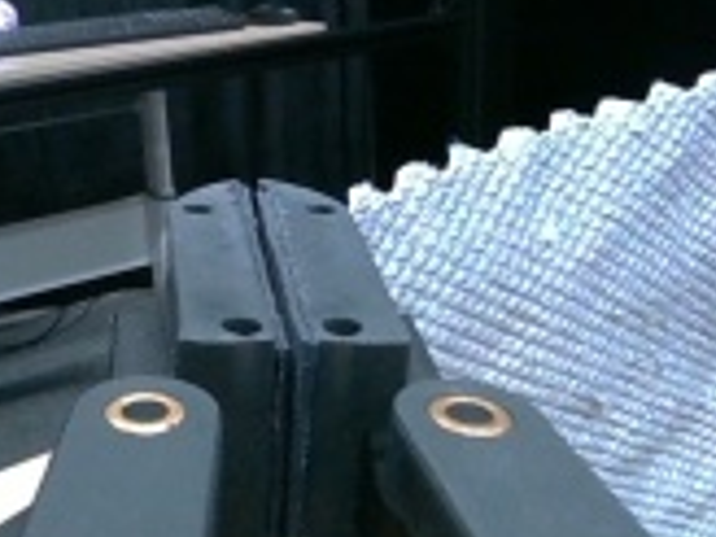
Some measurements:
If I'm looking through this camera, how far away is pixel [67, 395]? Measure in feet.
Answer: Approx. 6.2 feet
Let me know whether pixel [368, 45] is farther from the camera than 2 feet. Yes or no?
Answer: Yes
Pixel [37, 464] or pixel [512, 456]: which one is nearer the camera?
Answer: Pixel [512, 456]
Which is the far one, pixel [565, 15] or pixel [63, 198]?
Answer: Pixel [63, 198]
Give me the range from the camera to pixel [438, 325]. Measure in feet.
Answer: Approx. 0.6 feet
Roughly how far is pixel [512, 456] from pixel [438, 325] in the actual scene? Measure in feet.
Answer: Approx. 0.4 feet
